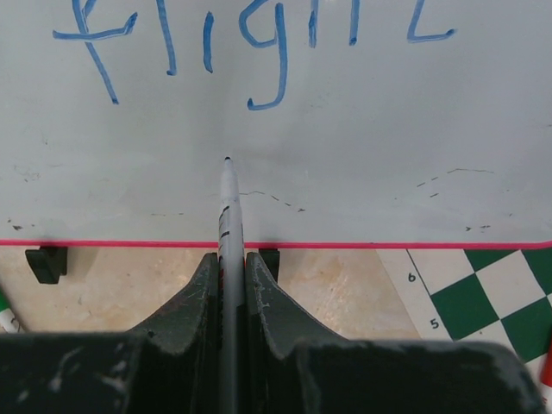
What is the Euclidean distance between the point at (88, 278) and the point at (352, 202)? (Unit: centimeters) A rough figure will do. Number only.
19

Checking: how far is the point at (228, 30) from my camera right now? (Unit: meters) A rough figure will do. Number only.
0.14

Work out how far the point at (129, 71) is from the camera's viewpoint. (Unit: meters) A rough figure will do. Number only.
0.15

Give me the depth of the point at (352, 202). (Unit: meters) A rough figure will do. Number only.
0.22

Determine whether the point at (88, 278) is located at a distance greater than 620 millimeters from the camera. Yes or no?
no

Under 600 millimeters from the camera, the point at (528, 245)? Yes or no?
yes

